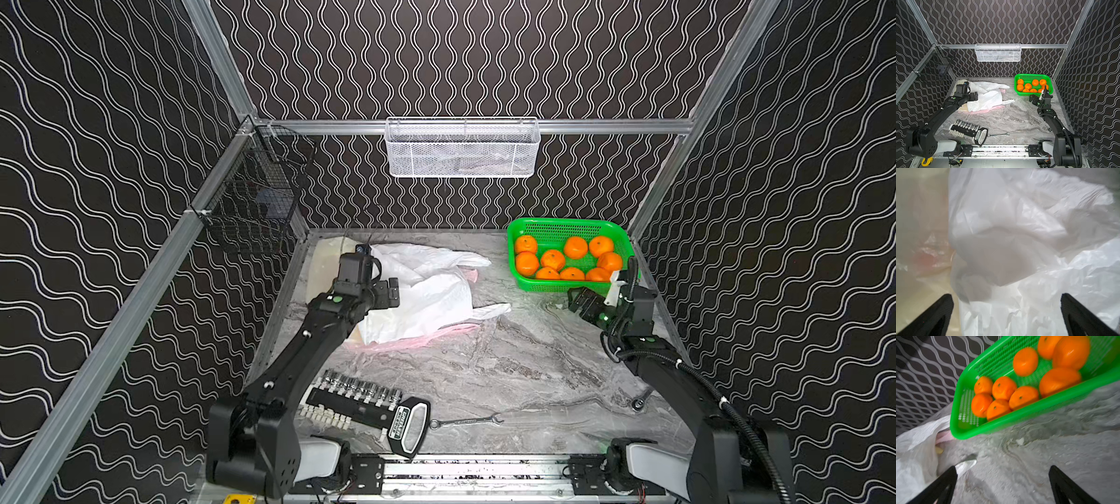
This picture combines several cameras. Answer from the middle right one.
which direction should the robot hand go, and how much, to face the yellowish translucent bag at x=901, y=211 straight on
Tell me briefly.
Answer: 17.6 cm left and 3.8 cm up.
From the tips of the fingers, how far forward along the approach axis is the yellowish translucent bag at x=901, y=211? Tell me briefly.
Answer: About 12.2 cm along the axis.
